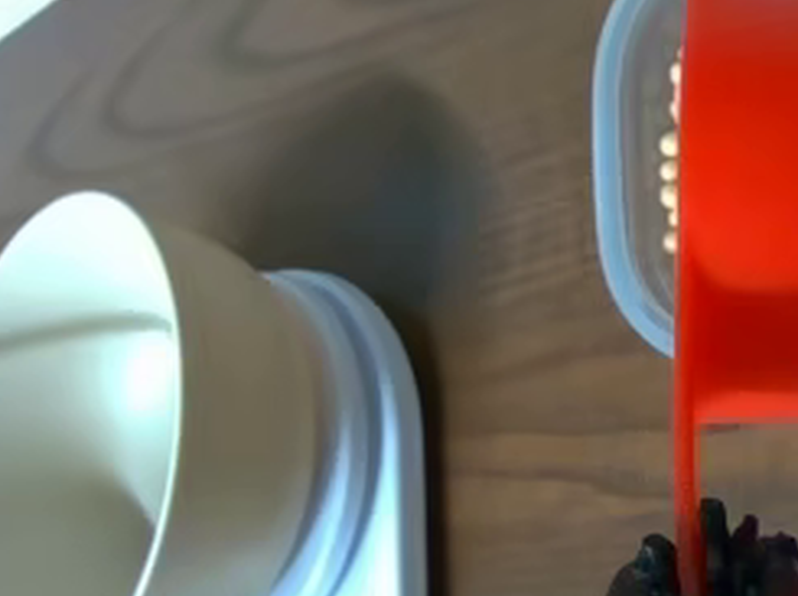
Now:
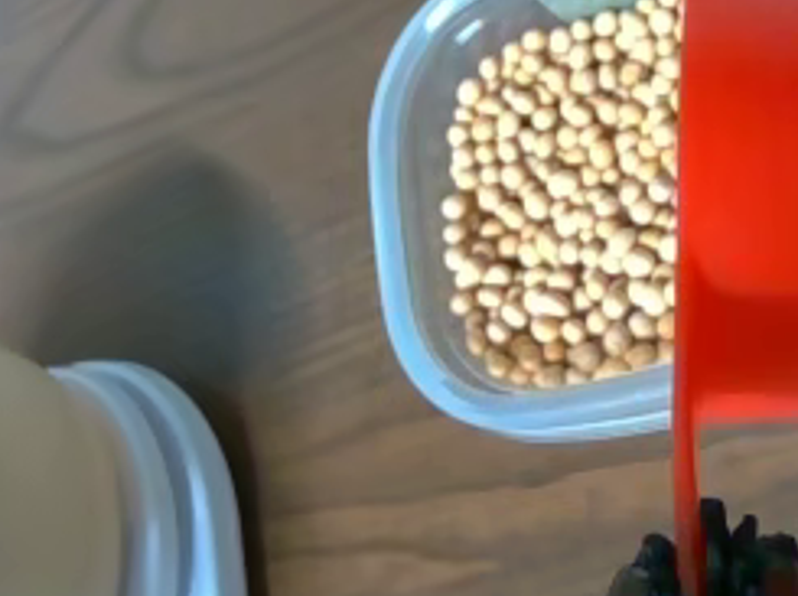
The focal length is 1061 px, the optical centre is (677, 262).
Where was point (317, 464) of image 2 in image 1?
[502, 388]
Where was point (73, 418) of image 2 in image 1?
[282, 321]
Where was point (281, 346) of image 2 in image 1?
[474, 271]
